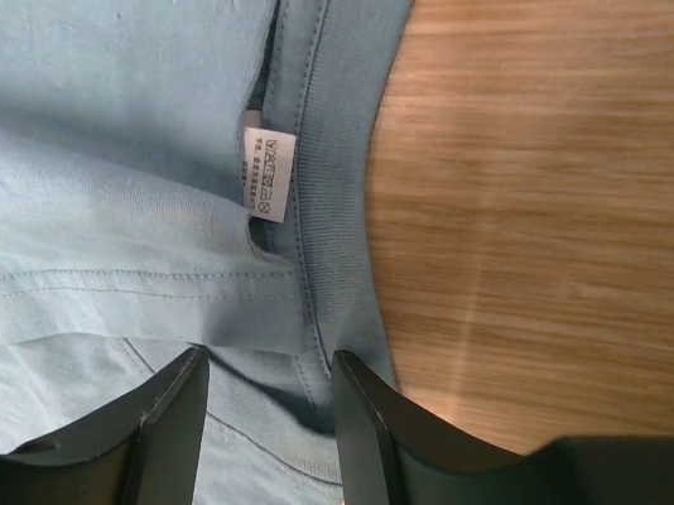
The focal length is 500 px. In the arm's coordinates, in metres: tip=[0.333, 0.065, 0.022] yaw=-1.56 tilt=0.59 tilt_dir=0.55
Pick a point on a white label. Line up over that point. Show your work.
White label: at (269, 148)
Going straight down, the gripper lands at: (270, 356)
Gap right in the image ~ 0.001 m
Gap up in the image ~ 0.062 m
Image right, in the arm's axes = (cos(yaw), sin(yaw)) = (cos(-1.56), sin(-1.56)) = (0.011, -1.000)
Image up, in the arm's axes = (-sin(yaw), cos(yaw)) = (1.000, 0.011)
Move = gap right * image right + gap up * image up = 0.001 * (0.011, -1.000) + 0.062 * (1.000, 0.011) = (0.062, 0.000) m
Target = tip + move = (0.333, 0.065) + (0.062, 0.000) = (0.395, 0.065) m
Distance to move = sqrt(0.062**2 + 0.000**2) = 0.062 m
Lined up before moving (within 0.02 m)? 0.062 >= 0.02, so no
